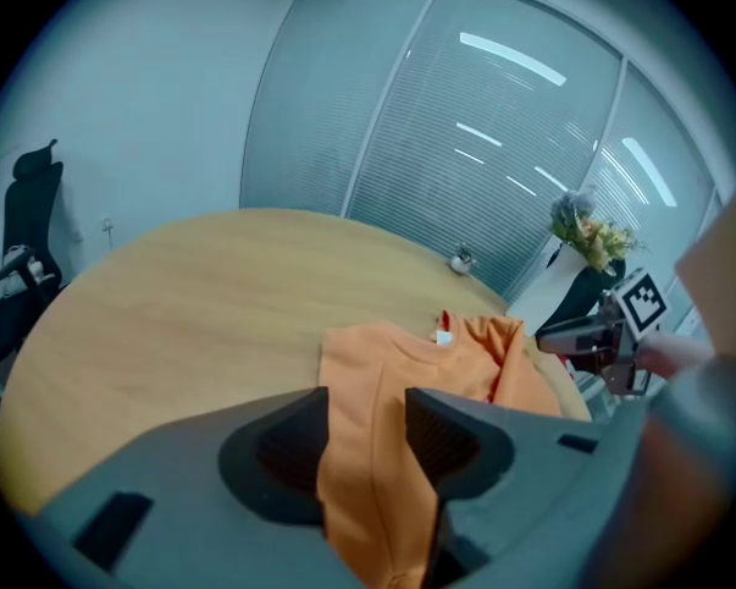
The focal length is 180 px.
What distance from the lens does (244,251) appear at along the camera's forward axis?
0.257 metres

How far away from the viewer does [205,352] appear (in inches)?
5.02

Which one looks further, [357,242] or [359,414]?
[357,242]

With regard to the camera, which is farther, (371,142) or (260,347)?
(371,142)

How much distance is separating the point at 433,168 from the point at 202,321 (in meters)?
1.050

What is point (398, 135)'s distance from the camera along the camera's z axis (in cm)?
77.2

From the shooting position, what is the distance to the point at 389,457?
110 mm

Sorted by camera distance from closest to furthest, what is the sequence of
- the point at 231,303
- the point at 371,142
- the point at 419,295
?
1. the point at 231,303
2. the point at 419,295
3. the point at 371,142

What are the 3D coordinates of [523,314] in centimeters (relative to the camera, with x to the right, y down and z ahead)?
(38.0, 4.8, 36.9)

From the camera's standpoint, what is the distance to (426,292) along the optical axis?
0.356 metres

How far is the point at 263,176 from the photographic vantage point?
119.8 cm

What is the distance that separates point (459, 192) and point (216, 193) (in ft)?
5.971

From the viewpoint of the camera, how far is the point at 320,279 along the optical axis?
0.884ft

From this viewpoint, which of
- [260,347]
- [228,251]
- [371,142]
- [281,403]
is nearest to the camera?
[281,403]

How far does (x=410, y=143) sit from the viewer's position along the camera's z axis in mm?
774

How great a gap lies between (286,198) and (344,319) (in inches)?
53.63

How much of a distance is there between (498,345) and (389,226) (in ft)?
3.027

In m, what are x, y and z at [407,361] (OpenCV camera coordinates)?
(0.040, 0.069, 0.181)

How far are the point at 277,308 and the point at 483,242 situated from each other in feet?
3.309

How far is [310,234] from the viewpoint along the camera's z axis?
38.4 cm

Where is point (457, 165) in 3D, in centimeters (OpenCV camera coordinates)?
(43.3, -63.5, 74.2)

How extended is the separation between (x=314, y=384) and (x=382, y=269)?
0.265m

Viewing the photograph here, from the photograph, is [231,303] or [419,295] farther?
[419,295]
